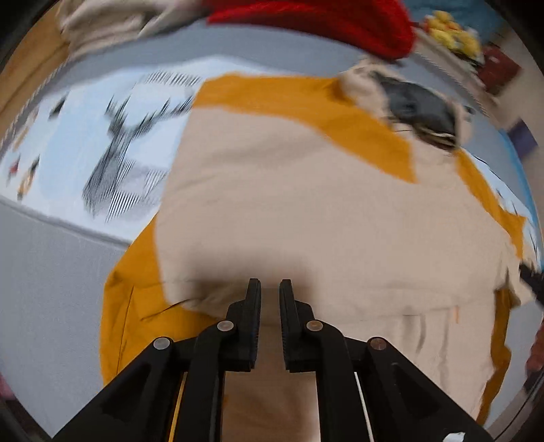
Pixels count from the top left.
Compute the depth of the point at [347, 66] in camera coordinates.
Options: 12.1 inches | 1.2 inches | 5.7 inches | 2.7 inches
12.1 inches
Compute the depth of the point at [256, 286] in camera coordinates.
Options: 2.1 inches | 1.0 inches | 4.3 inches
4.3 inches
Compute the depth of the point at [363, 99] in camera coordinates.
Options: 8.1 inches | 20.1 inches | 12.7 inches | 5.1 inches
8.1 inches
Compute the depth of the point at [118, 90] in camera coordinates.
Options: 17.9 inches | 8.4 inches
8.4 inches
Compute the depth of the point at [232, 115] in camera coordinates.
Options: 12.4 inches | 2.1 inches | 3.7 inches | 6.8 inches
6.8 inches
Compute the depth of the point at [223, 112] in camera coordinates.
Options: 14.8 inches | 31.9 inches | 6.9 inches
6.9 inches
